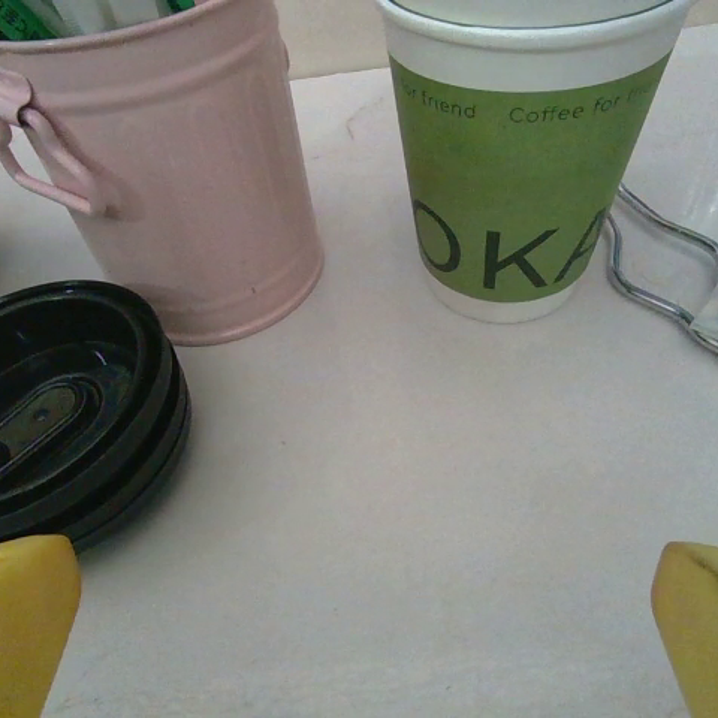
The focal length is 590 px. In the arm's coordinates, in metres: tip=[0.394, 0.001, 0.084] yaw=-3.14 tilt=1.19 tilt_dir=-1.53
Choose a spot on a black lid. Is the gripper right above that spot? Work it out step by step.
Black lid: pixel (38, 418)
Spot straight below the gripper: (393, 681)
Gap right in the picture ≈ -0.110 m
Gap up in the picture ≈ 0.071 m
Picture right, in the arm's axes = (cos(yaw), sin(yaw)) = (cos(-3.14), sin(-3.14)) = (-1.000, -0.002)
Picture up, in the arm's axes = (-sin(yaw), cos(yaw)) = (0.002, -1.000)
Move = gap right · picture right + gap up · picture up = -0.110 · (-1.000, -0.002) + 0.071 · (0.002, -1.000) = (0.110, -0.071) m
New position = tip + move = (0.394, 0.001) + (0.110, -0.071) = (0.504, -0.070) m
Distance to move = √(0.110² + (-0.071)²) = 0.131 m
Lined up (within 0.02 m)? 0.131 ≥ 0.02, so no
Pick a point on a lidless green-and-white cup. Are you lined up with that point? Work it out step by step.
Lidless green-and-white cup: pixel (522, 108)
Spot straight below the gripper: (393, 681)
Gap right in the picture ≈ 0.042 m
Gap up in the picture ≈ 0.111 m
Picture right, in the arm's axes = (cos(yaw), sin(yaw)) = (cos(-3.14), sin(-3.14)) = (-1.000, -0.002)
Picture up, in the arm's axes = (-sin(yaw), cos(yaw)) = (0.002, -1.000)
Move = gap right · picture right + gap up · picture up = 0.042 · (-1.000, -0.002) + 0.111 · (0.002, -1.000) = (-0.042, -0.111) m
New position = tip + move = (0.394, 0.001) + (-0.042, -0.111) = (0.352, -0.110) m
Distance to move = √((-0.042)² + (-0.111)²) = 0.119 m
Lined up (within 0.02 m)? 0.119 ≥ 0.02, so no
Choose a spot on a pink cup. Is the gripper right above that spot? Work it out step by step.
Pink cup: pixel (160, 127)
Spot straight below the gripper: (393, 681)
Gap right in the picture ≈ -0.057 m
Gap up in the picture ≈ 0.121 m
Picture right, in the arm's axes = (cos(yaw), sin(yaw)) = (cos(-3.14), sin(-3.14)) = (-1.000, -0.002)
Picture up, in the arm's axes = (-sin(yaw), cos(yaw)) = (0.002, -1.000)
Move = gap right · picture right + gap up · picture up = -0.057 · (-1.000, -0.002) + 0.121 · (0.002, -1.000) = (0.057, -0.121) m
New position = tip + move = (0.394, 0.001) + (0.057, -0.121) = (0.451, -0.120) m
Distance to move = √(0.057² + (-0.121)²) = 0.134 m
Lined up (within 0.02 m)? 0.134 ≥ 0.02, so no
